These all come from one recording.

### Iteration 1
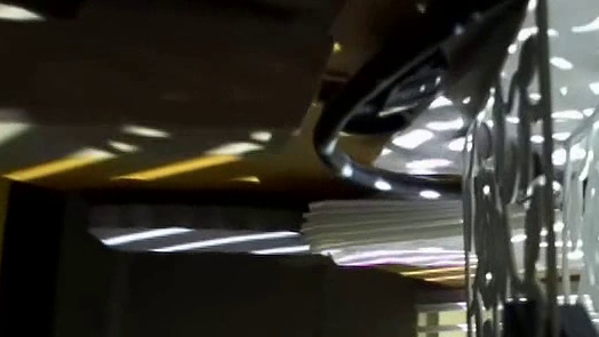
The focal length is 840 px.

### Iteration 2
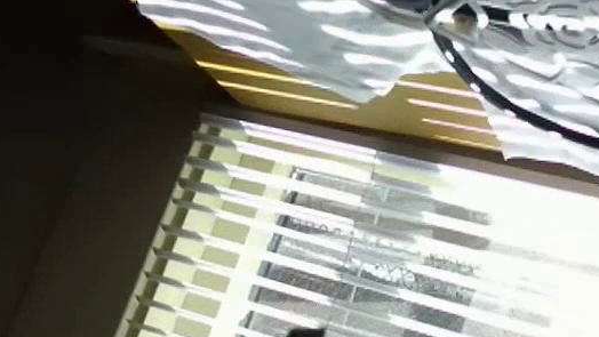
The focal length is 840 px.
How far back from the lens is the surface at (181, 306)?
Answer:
732 millimeters.
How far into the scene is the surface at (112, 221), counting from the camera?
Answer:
Maybe 782 millimeters.
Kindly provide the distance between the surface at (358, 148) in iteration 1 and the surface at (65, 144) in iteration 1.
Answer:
Approximately 127 millimeters.
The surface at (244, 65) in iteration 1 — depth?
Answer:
Roughly 206 millimeters.
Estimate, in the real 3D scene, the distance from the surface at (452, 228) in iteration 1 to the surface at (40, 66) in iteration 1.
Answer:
Roughly 221 millimeters.
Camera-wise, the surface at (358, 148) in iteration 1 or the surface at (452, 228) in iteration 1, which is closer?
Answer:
The nearer one is the surface at (358, 148) in iteration 1.
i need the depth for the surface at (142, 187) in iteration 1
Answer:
It's roughly 410 millimeters from the lens.
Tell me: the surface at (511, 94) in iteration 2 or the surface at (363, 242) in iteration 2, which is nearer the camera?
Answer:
The surface at (511, 94) in iteration 2, it seems.
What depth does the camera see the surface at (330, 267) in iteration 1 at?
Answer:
The depth is 807 millimeters.
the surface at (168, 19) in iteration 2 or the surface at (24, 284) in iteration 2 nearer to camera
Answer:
The surface at (168, 19) in iteration 2 is nearer the lens.
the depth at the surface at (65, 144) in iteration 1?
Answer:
The depth is 206 millimeters.
